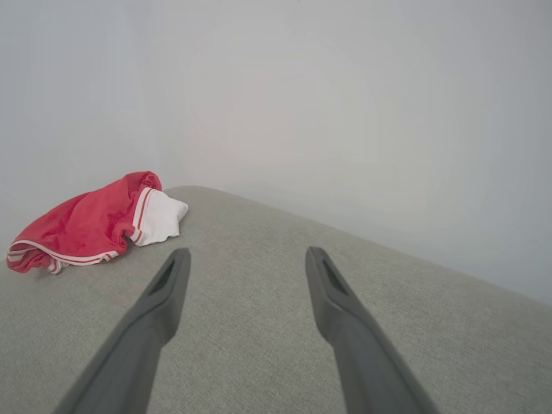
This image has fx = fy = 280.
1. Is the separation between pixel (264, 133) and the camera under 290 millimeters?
no
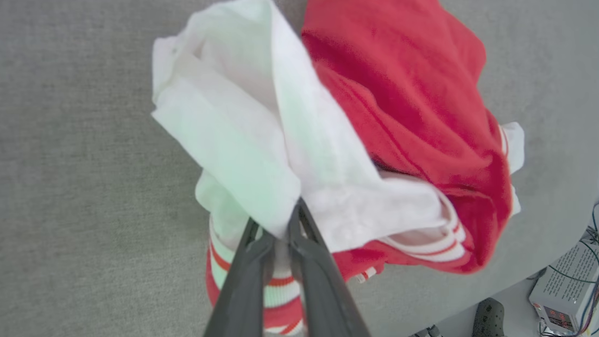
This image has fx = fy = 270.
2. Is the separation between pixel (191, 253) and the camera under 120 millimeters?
no
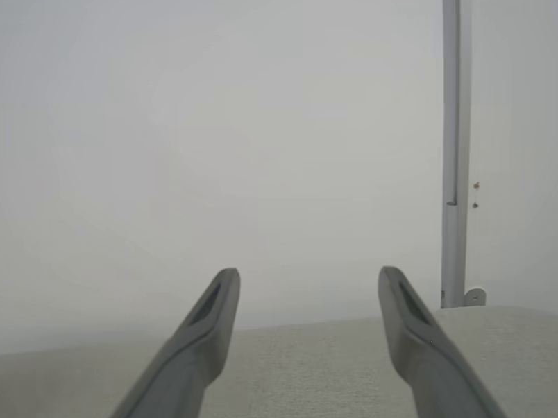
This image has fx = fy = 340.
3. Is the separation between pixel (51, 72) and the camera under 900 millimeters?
yes
